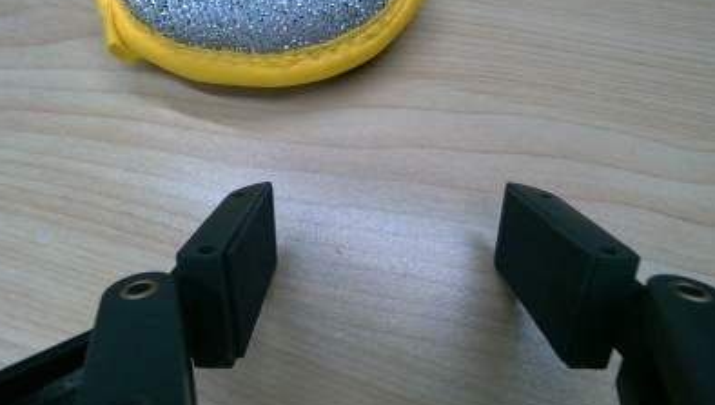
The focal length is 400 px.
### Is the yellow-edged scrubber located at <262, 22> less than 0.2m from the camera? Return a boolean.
True

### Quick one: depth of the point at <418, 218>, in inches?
Approximately 4.6in.

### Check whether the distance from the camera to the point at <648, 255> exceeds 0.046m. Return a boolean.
True

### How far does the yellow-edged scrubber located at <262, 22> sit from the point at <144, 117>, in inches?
About 2.1in, straight-line.

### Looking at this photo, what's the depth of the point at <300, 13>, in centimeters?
Looks like 11.6cm.

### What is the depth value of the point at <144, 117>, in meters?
I'd say 0.132m.

